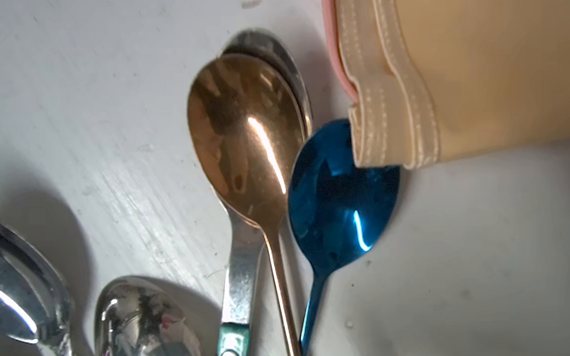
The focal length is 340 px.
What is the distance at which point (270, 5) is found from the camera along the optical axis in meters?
0.139

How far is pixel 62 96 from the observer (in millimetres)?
148

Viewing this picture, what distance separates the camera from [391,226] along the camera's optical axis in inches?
5.02

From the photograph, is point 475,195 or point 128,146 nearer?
point 475,195

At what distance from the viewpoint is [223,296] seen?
134mm

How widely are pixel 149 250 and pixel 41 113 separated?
65mm

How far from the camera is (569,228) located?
11.8 cm

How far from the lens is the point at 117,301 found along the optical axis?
14.0cm

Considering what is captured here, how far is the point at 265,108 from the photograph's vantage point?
11.7cm

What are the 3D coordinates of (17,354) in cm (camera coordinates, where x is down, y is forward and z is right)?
(6.8, 14.6, -10.8)

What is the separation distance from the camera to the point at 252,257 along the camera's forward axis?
5.30 inches

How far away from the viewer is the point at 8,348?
14.7 cm

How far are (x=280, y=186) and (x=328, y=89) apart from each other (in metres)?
0.042

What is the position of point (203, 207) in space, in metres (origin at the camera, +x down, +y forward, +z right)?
(0.012, 0.139, -0.031)

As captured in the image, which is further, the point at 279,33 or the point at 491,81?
the point at 279,33

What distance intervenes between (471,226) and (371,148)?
59 millimetres

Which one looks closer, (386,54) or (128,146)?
(386,54)

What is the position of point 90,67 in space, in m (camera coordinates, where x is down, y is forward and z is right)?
(-0.039, 0.147, -0.074)

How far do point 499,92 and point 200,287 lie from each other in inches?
5.05

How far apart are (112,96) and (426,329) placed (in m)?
0.151

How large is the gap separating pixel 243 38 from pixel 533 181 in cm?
11.9
